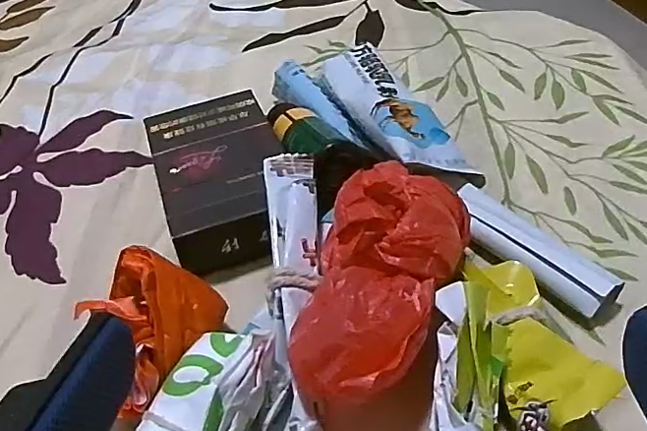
1. For a person standing where the camera is and facing the same way, which hand, right or left, is farther from the yellow wrapper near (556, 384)?
left
2. To centre the yellow wrapper in the next shot, should the wrist yaw left or right?
right
3. Which vertical edge of the frame is the closest one to the dark box near (211, 149), right or left?
left
4. Which way should the dark box near (211, 149) slide to get farther from the centre of the photo, left or right?
left
